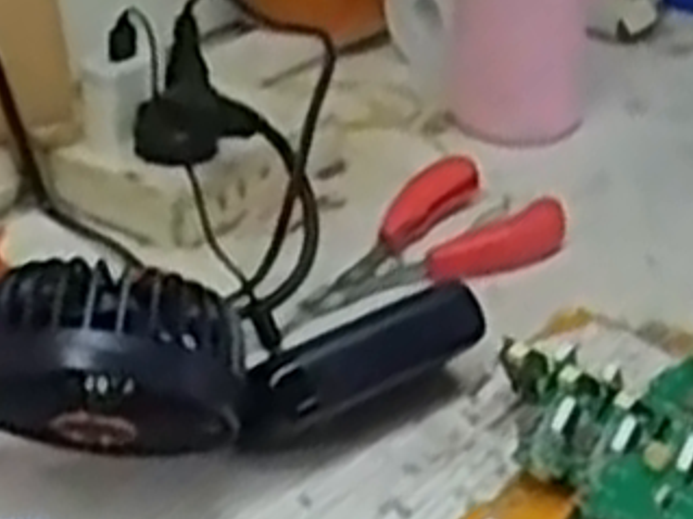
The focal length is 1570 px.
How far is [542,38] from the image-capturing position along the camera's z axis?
72.2cm

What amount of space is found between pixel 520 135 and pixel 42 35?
227mm

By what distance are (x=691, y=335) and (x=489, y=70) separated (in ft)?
0.630

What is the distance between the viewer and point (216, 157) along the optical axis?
2.221ft

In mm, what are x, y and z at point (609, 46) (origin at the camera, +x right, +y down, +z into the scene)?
(138, -112, 815)

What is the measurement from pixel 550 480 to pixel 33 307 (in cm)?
17.3

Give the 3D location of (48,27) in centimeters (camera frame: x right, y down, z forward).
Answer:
(-12.3, -9.6, 65.7)

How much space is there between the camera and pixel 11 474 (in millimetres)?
526

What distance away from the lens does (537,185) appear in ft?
2.298

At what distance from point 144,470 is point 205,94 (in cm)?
22.0

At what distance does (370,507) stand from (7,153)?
25.0cm

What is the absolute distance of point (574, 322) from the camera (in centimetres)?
61.1

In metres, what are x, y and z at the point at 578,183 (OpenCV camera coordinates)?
(0.103, -0.034, 0.690)

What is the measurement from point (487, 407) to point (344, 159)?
0.189m

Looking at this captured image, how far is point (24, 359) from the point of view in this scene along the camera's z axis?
0.467 meters

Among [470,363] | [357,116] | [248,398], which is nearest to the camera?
[248,398]

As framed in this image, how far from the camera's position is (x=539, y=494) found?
511mm

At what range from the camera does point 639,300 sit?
0.622 metres

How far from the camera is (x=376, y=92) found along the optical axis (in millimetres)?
773

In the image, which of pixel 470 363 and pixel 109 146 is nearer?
pixel 470 363

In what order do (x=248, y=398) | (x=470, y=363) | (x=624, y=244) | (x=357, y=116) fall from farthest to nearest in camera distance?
1. (x=357, y=116)
2. (x=624, y=244)
3. (x=470, y=363)
4. (x=248, y=398)

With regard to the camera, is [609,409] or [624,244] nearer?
[609,409]
